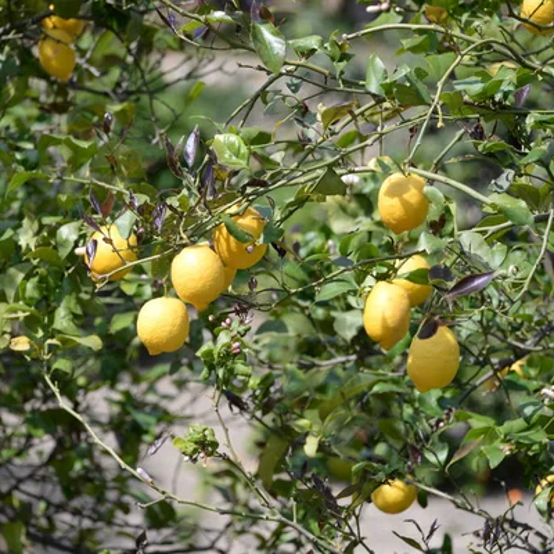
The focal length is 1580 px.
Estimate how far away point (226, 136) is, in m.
1.918
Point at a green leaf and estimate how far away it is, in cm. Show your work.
Location: (269, 45)
Opposite edges: (261, 22), (279, 71)
Span in pixels = √((279 - 261)² + (71 - 22)²) = 52 px
Real span ≈ 6.1 cm
Depth = focal length · real span / span in pixels = 1580 · 6.1 / 52 = 185.3 cm
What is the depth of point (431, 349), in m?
1.913
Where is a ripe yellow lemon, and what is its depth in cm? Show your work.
Location: (387, 315)
Opposite edges: (387, 283), (387, 349)
Span in pixels = 349 - 283 = 66 px
Real span ≈ 7.8 cm
Depth = focal length · real span / span in pixels = 1580 · 7.8 / 66 = 186.7 cm
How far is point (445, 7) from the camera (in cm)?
237.4
